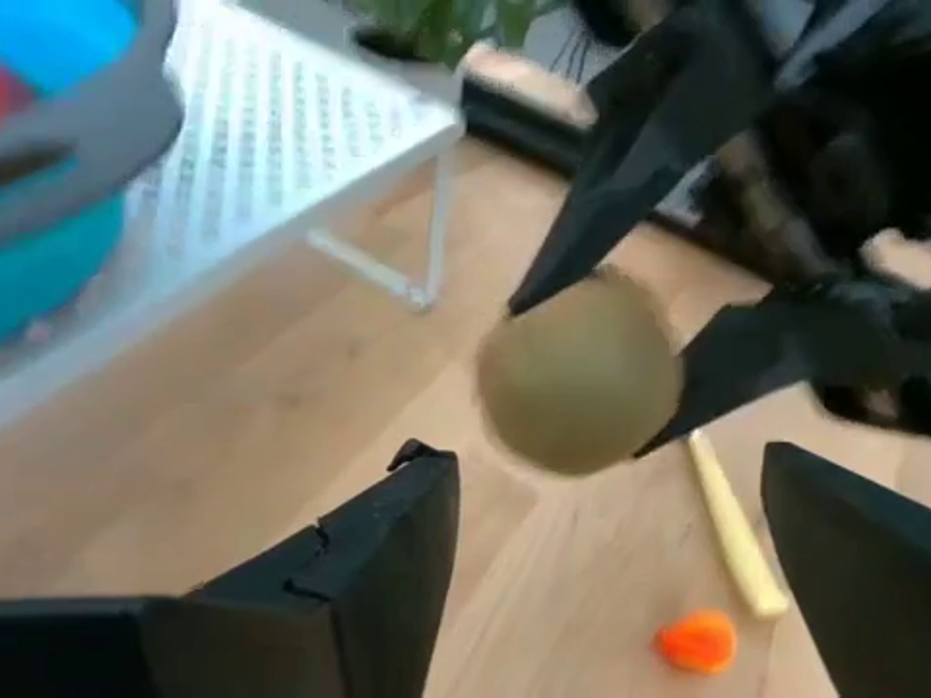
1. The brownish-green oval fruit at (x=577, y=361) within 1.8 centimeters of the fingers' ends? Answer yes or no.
No
